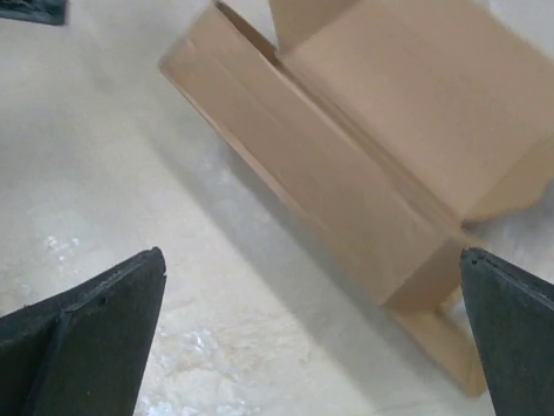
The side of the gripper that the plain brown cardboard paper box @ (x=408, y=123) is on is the right.
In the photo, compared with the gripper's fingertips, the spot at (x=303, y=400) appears lower.
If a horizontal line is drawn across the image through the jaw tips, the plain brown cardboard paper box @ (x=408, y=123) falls above it.
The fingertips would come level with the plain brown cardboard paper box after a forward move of 7in.
